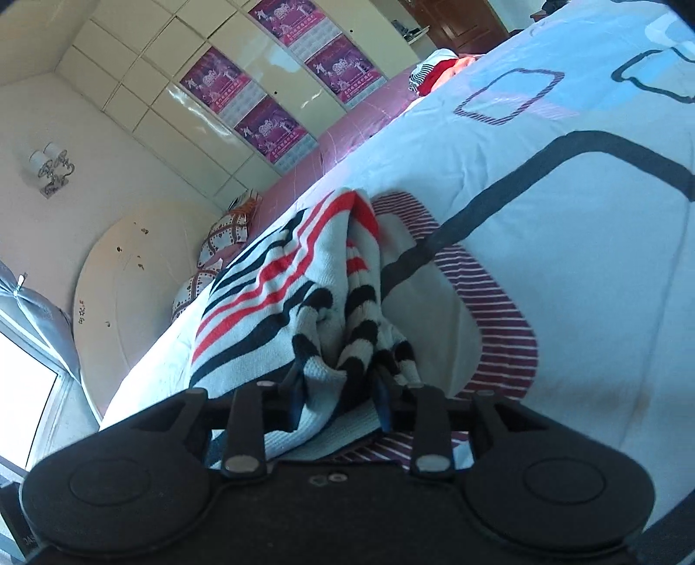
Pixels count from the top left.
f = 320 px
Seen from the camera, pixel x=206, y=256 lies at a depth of 5.9 ft.
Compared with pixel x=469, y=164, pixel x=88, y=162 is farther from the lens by 4.2 ft.
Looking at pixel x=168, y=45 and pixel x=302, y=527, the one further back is pixel x=168, y=45.
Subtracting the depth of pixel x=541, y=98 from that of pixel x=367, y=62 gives 5.7 ft.
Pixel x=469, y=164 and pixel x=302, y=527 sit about 0.9 ft from each other.
